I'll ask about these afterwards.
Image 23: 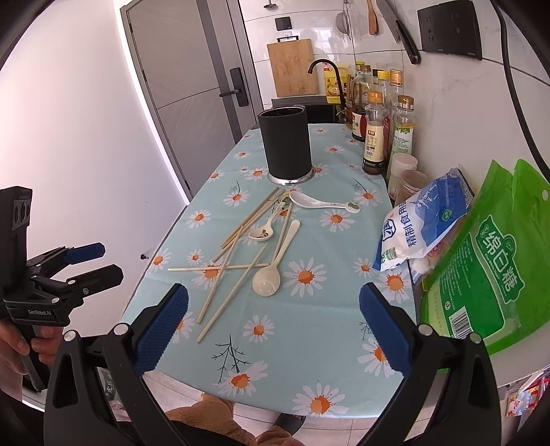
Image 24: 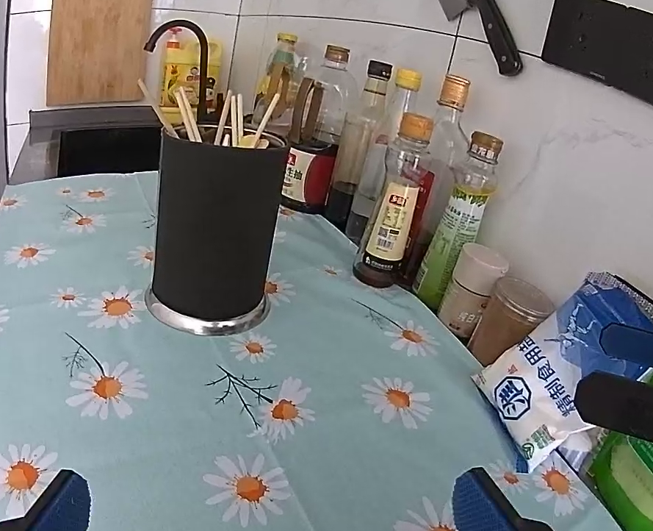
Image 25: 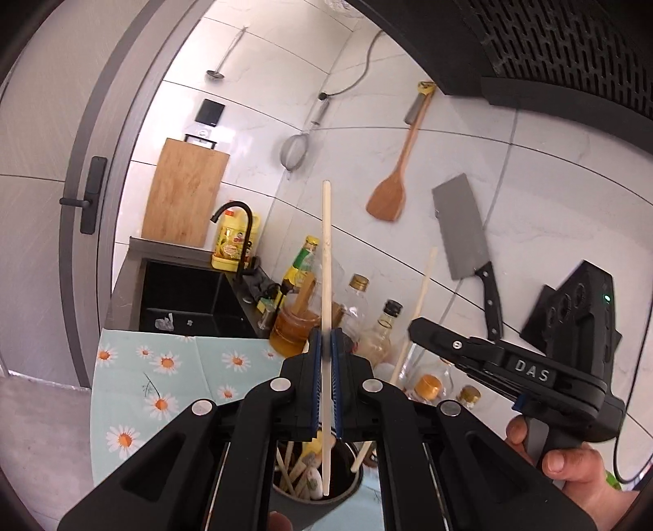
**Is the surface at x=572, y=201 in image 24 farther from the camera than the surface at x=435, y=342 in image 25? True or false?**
true

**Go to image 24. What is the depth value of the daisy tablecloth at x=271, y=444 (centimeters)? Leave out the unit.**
29

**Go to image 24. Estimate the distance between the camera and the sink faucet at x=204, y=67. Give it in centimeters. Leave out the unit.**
99

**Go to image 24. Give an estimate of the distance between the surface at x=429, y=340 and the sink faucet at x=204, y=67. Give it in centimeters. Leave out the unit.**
86

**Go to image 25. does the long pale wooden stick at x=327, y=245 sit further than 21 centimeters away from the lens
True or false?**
false

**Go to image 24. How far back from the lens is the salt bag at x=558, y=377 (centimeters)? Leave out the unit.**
35

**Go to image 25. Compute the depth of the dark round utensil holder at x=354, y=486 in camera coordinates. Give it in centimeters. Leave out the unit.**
17

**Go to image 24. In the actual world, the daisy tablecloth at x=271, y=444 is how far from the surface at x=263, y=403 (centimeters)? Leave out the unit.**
4

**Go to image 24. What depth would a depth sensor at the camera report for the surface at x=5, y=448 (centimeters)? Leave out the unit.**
23

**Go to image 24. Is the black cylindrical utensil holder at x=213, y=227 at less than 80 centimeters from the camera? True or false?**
true

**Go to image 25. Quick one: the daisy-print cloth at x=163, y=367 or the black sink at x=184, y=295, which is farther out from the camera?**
black sink

